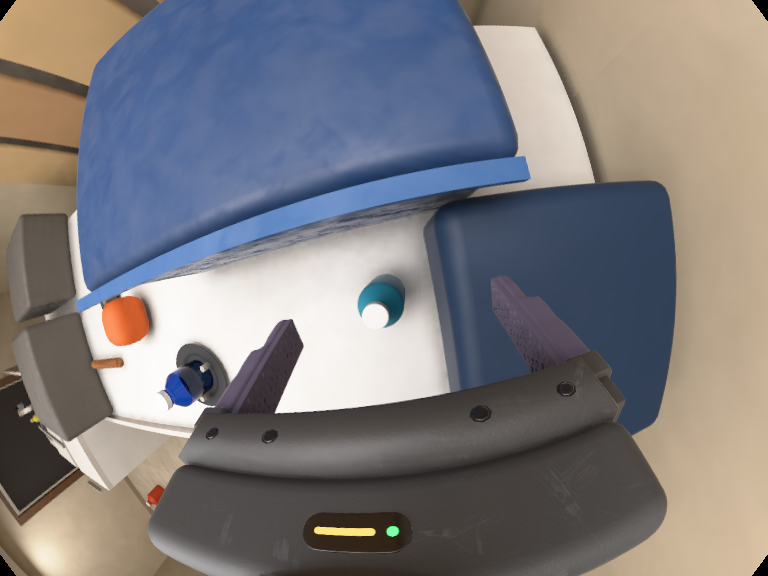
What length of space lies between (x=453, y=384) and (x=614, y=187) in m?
0.340

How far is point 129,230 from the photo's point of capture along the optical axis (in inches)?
8.59

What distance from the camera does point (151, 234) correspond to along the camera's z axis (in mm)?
215

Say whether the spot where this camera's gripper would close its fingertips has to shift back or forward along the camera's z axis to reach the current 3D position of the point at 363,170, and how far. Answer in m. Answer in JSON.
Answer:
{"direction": "forward", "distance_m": 0.041}

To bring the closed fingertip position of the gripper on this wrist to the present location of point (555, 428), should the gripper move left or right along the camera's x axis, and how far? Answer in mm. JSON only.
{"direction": "right", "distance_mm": 30}

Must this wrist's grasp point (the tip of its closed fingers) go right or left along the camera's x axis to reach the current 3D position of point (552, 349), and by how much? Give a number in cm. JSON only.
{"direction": "right", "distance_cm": 5.2}

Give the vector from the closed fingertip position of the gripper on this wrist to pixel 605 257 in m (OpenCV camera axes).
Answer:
(0.234, -0.048, 0.084)

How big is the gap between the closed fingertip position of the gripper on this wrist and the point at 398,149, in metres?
0.120

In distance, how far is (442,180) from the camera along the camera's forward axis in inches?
6.52

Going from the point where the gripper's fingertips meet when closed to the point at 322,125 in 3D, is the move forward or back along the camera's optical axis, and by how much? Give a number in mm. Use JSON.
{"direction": "forward", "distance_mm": 35}

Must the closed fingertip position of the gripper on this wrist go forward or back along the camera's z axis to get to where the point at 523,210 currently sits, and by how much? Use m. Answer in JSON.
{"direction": "forward", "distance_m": 0.088}

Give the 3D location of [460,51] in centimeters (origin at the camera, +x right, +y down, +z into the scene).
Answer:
(6.2, -19.2, 16.6)

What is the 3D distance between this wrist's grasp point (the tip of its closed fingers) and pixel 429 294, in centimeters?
37.9

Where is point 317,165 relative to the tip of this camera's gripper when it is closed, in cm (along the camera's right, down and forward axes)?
(-5.4, -10.6, 4.0)

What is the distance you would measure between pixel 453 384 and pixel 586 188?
0.314 metres

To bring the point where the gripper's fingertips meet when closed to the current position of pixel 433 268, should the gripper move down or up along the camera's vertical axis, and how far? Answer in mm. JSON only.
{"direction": "up", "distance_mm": 42}

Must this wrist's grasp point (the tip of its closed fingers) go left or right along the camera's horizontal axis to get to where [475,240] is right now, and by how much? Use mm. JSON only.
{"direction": "right", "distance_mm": 80}

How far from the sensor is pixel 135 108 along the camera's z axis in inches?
7.68

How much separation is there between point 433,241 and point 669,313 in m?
0.341

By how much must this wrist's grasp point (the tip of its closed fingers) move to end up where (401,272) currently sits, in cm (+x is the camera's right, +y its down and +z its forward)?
(2.8, -4.4, 36.8)
